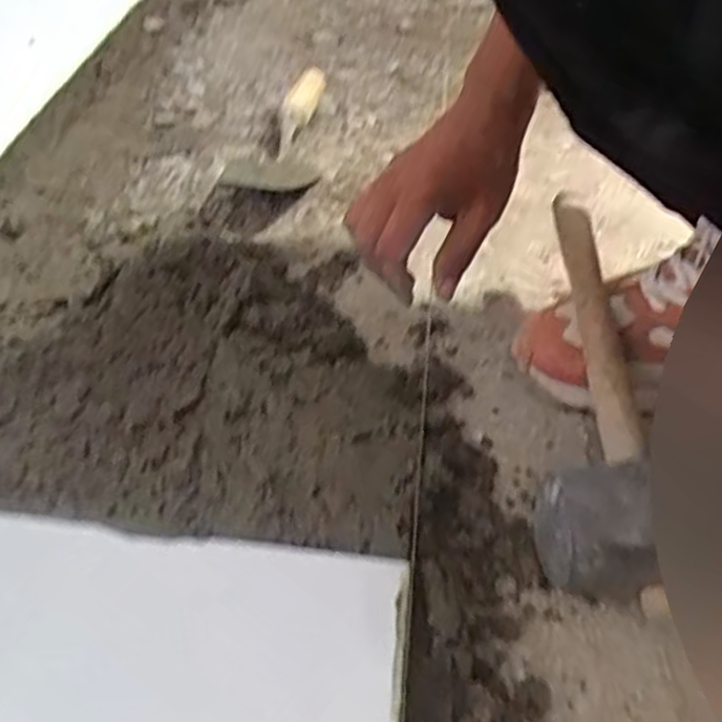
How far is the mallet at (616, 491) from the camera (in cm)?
49.7
